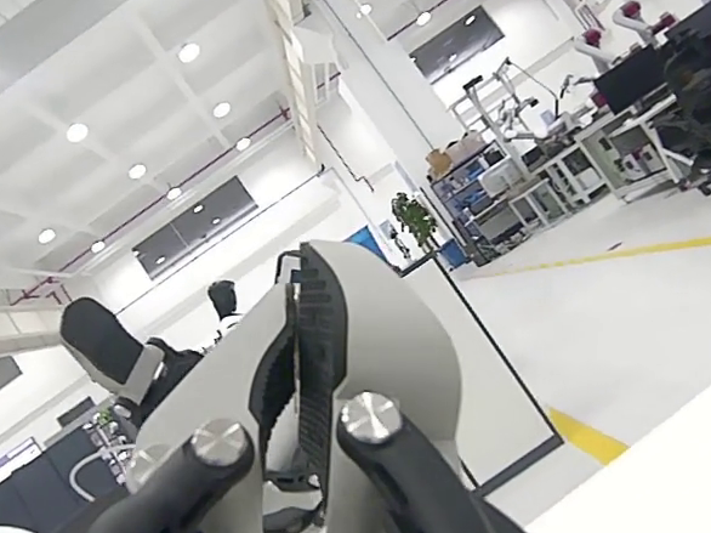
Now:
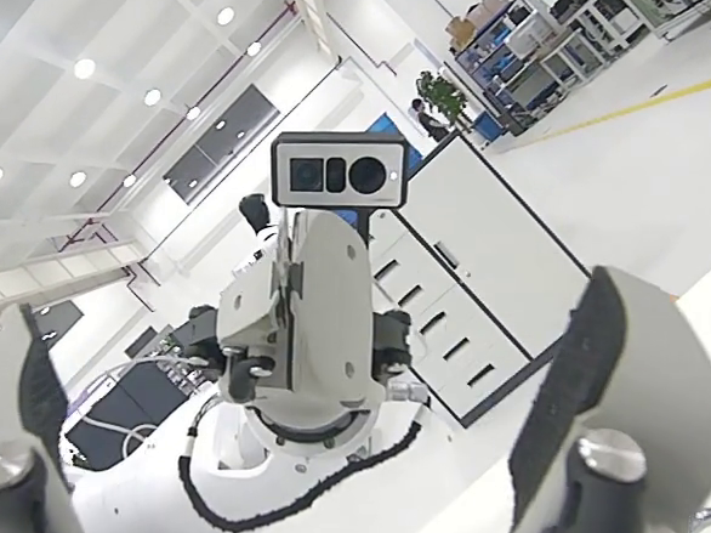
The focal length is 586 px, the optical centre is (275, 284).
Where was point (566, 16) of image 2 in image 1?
[535, 165]
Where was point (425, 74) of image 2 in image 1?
[400, 195]
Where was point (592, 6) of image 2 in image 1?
[560, 161]
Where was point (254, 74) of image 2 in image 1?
[239, 167]
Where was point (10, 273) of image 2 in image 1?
out of view
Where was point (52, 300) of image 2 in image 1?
out of view
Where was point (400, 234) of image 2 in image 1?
hidden
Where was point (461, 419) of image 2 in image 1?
out of view
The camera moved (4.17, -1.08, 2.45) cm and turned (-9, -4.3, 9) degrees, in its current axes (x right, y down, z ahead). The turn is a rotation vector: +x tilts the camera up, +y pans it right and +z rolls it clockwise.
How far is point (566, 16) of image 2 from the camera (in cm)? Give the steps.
Same point in image 1: (535, 165)
Lens distortion: small
Without the rotation = (535, 165) rotated by (9, 4.3, -9) degrees = (573, 11)
Shift in x = 573 − 566 = 7 px, too small to triangulate
Depth ≈ 555.8 cm
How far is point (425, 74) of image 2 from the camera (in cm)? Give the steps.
Same point in image 1: (400, 195)
Lens distortion: small
Without the rotation = (400, 195) rotated by (9, 4.3, -9) degrees = (429, 72)
Shift in x = 429 − 425 = 4 px, too small to triangulate
Depth ≈ 647.6 cm
